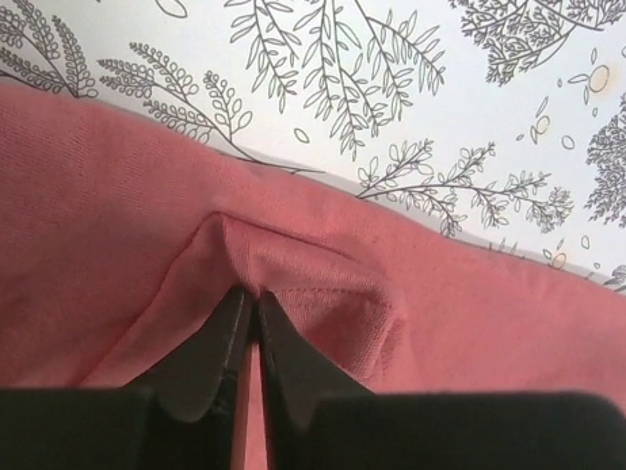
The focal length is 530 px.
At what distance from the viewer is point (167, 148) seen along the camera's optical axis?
12.1 centimetres

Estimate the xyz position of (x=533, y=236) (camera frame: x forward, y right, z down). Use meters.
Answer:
(0.209, 0.082, 0.001)

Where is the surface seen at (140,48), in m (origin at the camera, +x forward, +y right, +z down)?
(0.116, -0.039, -0.042)

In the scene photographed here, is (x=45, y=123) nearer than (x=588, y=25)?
Yes

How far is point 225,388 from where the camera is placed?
0.263ft

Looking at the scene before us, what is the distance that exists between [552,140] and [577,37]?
0.033m

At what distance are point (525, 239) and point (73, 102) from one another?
16.6 cm

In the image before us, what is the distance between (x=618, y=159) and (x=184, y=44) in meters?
0.173

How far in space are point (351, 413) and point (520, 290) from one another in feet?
0.625

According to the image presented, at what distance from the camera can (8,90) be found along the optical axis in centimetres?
9.8

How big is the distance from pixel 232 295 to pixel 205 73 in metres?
0.055

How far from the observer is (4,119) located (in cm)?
9.6

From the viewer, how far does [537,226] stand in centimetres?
20.8

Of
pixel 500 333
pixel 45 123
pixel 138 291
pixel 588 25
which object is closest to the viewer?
pixel 45 123

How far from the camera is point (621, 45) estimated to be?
7.41 inches

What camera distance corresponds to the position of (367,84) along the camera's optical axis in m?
0.148

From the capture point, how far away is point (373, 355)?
0.528 ft

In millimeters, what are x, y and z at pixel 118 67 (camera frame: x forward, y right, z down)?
(115, -44, -38)

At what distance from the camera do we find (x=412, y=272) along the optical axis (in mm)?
175

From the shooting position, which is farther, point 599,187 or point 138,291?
point 599,187

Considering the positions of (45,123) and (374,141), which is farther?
(374,141)

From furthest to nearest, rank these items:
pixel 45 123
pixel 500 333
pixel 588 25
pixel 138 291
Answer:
1. pixel 500 333
2. pixel 588 25
3. pixel 138 291
4. pixel 45 123
